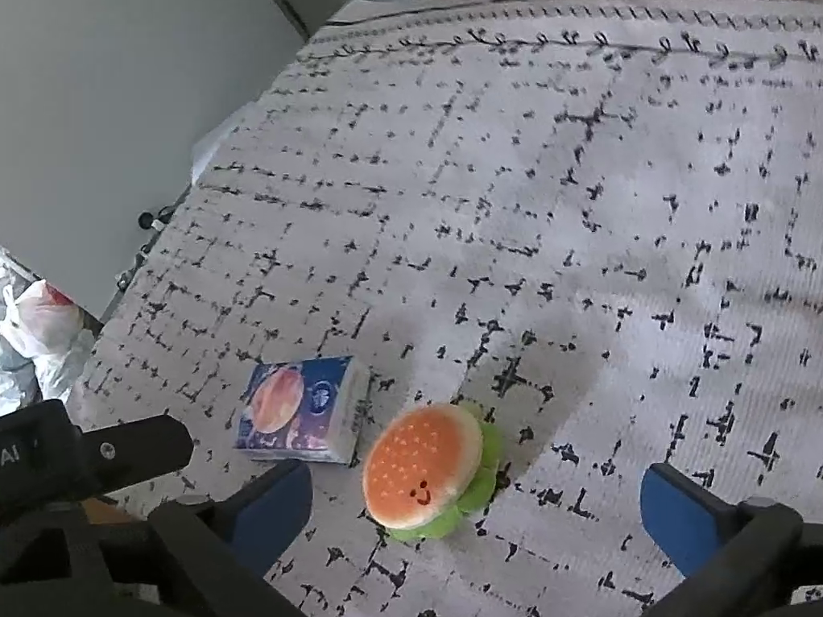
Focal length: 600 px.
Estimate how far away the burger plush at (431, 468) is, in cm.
24.1
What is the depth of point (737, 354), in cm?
21.8
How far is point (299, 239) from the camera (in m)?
0.375
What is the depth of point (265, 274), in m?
0.379
